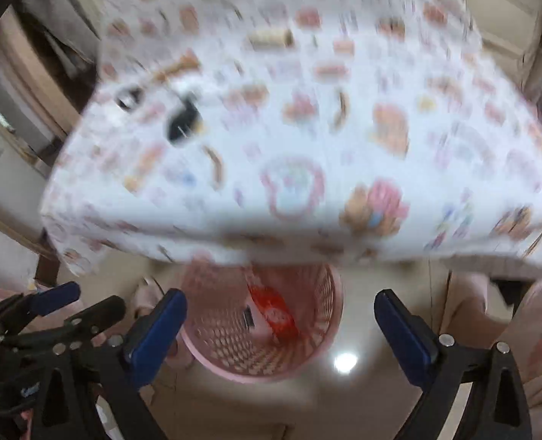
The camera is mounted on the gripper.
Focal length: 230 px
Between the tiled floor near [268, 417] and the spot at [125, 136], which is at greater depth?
The tiled floor near [268, 417].
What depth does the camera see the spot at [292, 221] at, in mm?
114 mm.
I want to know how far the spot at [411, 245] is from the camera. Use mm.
108 mm.
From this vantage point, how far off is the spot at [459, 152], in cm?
10.3 cm.
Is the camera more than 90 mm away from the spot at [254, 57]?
Yes.
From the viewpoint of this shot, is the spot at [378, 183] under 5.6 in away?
Yes.
